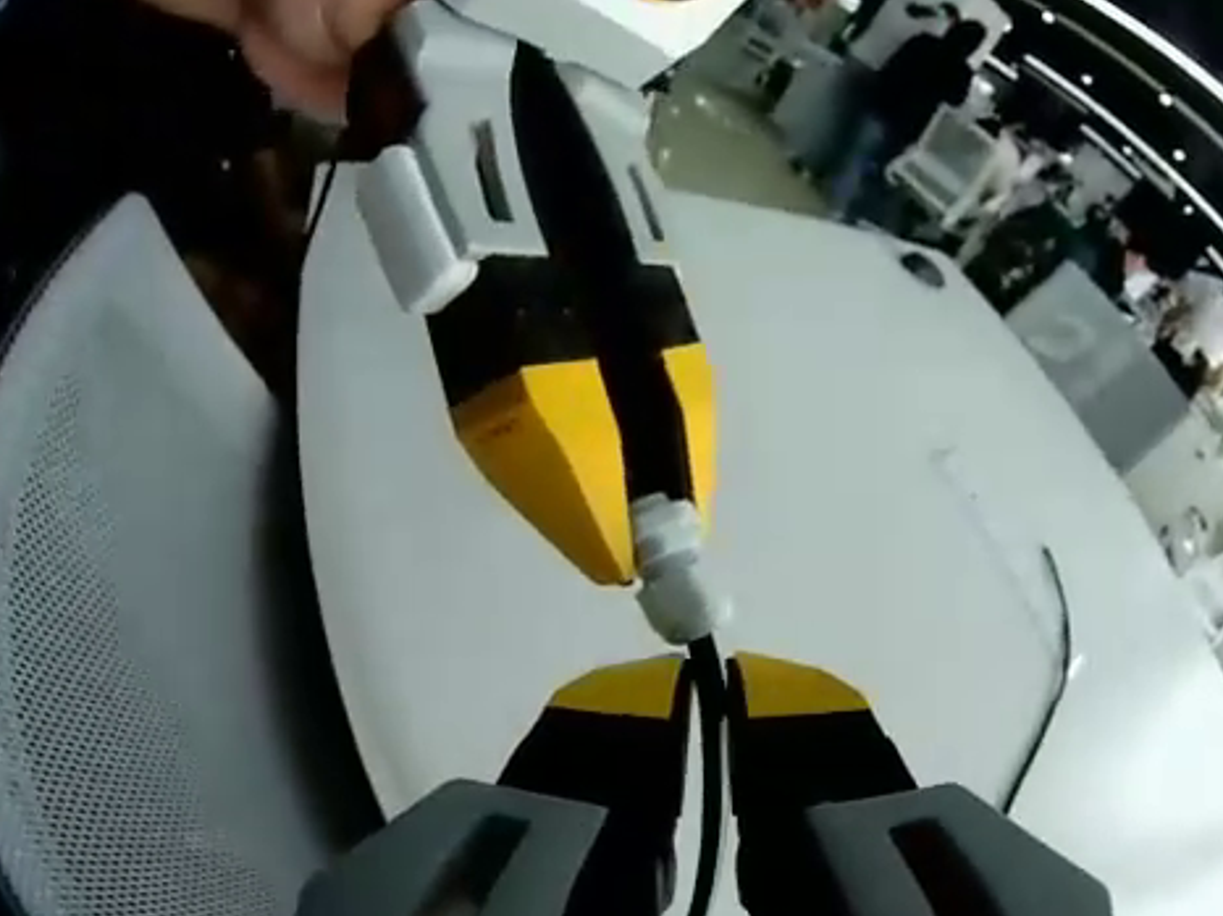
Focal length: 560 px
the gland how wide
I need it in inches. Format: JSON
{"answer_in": 0.6}

